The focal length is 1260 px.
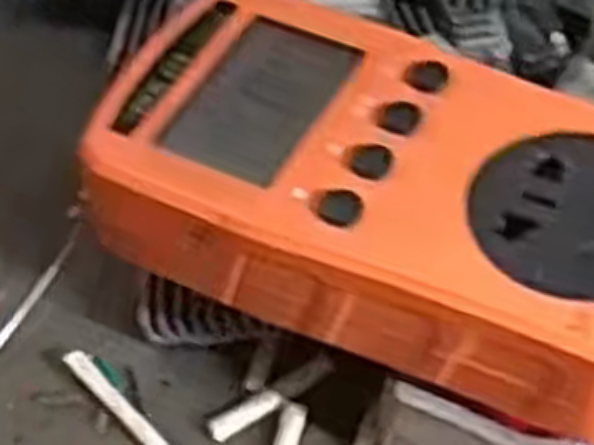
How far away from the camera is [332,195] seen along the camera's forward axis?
249 millimetres

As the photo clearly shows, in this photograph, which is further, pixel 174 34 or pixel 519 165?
pixel 174 34

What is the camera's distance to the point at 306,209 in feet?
0.814

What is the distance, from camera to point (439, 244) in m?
0.242

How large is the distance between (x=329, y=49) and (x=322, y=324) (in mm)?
63

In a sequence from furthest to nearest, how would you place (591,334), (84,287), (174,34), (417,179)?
(84,287) → (174,34) → (417,179) → (591,334)

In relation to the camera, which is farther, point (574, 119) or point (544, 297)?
point (574, 119)

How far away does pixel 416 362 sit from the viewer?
0.820ft

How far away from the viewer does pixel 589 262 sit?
0.786ft

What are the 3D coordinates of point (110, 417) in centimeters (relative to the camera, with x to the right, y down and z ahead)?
(-4.3, 4.6, 29.0)

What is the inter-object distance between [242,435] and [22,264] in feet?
0.255

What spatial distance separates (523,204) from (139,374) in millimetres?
105

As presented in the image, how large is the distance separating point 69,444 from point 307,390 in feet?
0.187

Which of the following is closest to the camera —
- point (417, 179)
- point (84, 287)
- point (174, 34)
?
point (417, 179)

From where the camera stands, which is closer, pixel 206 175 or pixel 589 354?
pixel 589 354

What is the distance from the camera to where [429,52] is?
0.275 m

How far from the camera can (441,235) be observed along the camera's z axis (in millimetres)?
243

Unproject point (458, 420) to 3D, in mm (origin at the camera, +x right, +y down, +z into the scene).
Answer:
(33, 41, 259)

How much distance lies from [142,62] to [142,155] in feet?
0.091

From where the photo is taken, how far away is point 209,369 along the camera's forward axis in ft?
0.996

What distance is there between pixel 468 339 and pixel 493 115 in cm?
4.9

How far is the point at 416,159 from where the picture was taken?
10.04 inches

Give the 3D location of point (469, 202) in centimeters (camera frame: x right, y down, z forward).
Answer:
(3.4, -0.4, 24.8)
